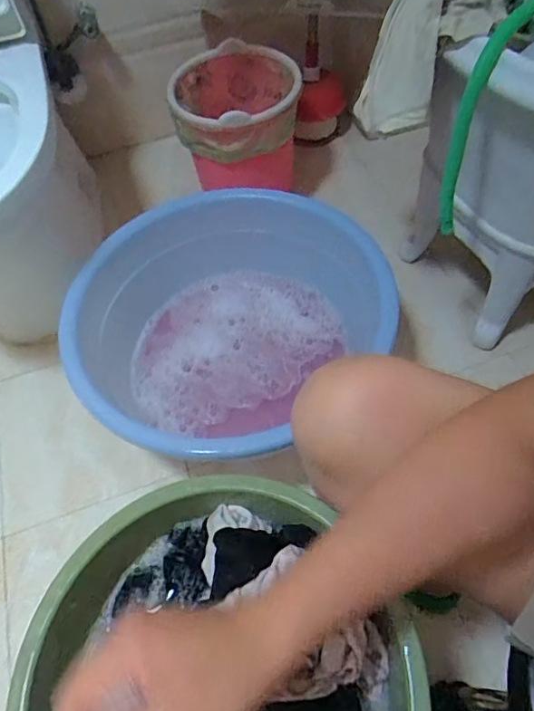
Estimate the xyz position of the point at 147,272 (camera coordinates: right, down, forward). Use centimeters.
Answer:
(-22.8, -15.9, 98.7)

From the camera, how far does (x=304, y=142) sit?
1335 mm

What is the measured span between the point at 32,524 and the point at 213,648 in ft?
2.204

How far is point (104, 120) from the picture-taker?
1314 millimetres

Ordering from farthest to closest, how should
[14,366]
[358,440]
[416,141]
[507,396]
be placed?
[416,141], [14,366], [358,440], [507,396]

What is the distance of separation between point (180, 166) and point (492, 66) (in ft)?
3.143

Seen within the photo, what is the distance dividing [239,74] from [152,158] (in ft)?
1.185

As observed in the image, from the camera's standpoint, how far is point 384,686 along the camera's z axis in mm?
449

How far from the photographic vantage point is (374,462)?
0.395 m

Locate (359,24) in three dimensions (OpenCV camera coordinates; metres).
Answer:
(0.185, -0.661, 1.012)

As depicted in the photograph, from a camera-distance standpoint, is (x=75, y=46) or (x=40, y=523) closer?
(x=40, y=523)

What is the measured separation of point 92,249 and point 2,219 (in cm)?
21.2

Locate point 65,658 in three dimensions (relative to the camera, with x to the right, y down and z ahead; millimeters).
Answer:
(-200, 300, 533)

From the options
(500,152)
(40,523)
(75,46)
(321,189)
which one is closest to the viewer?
(500,152)

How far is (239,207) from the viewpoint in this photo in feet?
3.054

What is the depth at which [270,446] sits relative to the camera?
665 mm

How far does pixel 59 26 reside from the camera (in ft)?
3.436

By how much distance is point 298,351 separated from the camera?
0.930m

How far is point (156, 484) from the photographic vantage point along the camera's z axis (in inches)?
33.68

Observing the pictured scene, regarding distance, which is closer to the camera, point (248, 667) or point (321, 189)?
point (248, 667)

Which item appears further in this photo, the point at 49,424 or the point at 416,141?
the point at 416,141

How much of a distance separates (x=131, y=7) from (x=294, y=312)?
77.9cm

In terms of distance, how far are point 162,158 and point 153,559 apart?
1129mm
